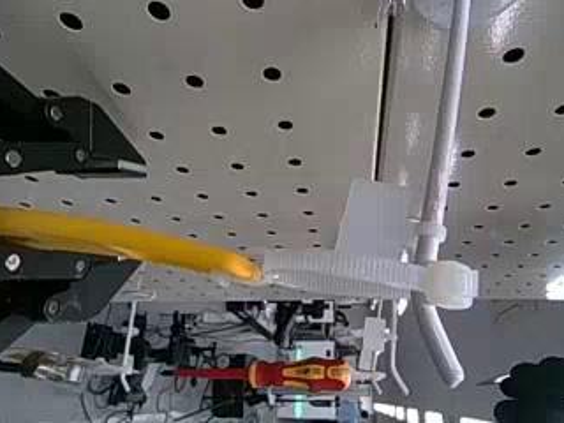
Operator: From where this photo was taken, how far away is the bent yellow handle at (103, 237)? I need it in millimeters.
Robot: 83 millimeters.
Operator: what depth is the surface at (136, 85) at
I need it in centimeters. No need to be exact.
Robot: Close to 15 centimeters.
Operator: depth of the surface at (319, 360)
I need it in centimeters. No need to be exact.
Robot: Depth: 38 centimeters.
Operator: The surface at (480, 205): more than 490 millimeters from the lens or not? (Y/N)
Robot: N.
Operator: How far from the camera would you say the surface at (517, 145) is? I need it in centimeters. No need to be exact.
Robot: Roughly 17 centimeters from the viewpoint.
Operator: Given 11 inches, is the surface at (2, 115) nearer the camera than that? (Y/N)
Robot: Y.
